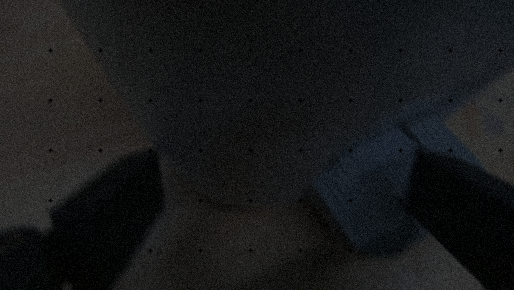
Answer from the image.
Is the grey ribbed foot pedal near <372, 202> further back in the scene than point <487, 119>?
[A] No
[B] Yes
[A] No
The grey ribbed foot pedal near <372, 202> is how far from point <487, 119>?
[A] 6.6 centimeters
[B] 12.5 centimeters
[B] 12.5 centimeters
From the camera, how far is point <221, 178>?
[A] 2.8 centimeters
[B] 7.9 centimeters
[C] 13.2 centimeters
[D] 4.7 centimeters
[B] 7.9 centimeters
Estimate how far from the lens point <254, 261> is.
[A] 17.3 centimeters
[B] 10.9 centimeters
[B] 10.9 centimeters
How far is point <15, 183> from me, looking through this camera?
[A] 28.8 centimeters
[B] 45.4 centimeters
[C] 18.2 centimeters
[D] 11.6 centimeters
[D] 11.6 centimeters
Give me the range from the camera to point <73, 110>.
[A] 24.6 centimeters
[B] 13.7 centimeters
[B] 13.7 centimeters
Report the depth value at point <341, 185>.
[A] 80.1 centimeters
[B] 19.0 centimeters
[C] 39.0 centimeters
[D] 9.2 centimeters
[D] 9.2 centimeters
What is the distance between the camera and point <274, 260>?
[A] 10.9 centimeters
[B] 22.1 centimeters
[A] 10.9 centimeters
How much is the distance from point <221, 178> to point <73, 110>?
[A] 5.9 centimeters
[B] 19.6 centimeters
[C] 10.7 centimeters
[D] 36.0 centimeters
[C] 10.7 centimeters
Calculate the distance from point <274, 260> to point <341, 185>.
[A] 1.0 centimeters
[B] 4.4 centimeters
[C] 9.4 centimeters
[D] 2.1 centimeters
[B] 4.4 centimeters
